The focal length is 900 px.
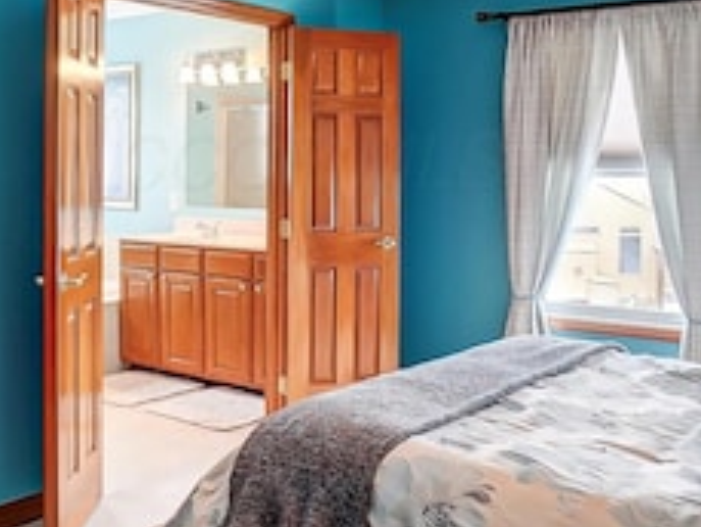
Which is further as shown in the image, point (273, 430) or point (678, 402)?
point (678, 402)

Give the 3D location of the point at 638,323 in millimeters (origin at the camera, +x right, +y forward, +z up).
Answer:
(1490, 4815, -289)

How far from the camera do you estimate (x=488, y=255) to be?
17.1 ft

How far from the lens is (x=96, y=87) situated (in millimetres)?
3570

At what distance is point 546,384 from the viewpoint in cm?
280

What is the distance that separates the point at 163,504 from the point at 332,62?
2.39m

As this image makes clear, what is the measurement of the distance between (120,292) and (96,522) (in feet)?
8.67

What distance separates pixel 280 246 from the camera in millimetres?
4782

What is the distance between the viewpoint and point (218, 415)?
16.6 ft

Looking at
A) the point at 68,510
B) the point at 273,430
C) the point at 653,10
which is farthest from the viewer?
the point at 653,10

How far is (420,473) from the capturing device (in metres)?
2.04

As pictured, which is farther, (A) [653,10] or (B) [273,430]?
(A) [653,10]

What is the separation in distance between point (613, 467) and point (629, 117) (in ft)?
10.1

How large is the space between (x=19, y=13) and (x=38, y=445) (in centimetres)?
172

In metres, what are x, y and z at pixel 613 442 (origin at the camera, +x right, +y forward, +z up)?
(0.64, 2.28, -0.42)

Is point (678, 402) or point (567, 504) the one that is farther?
point (678, 402)

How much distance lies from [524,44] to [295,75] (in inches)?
50.3

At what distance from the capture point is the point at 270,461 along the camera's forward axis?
7.39 feet

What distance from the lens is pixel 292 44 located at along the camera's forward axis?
4.66 meters

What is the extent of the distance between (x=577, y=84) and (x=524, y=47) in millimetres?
361

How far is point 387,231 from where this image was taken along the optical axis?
500 centimetres

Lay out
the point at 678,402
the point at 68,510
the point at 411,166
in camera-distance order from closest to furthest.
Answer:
the point at 678,402 < the point at 68,510 < the point at 411,166

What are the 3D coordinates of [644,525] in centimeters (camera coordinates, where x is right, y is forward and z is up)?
(54, 175, -47)
